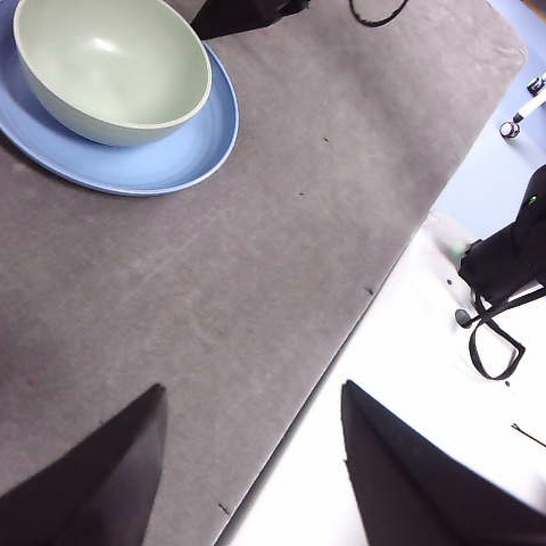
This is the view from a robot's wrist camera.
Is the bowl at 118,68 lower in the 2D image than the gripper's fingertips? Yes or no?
no
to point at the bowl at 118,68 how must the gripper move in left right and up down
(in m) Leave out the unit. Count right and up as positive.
-0.114, +0.080
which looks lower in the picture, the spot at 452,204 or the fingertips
the fingertips
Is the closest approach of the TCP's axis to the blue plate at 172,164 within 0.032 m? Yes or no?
no
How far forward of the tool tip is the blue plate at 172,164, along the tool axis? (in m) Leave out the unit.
0.311
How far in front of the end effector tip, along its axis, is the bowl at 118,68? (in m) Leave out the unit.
0.356
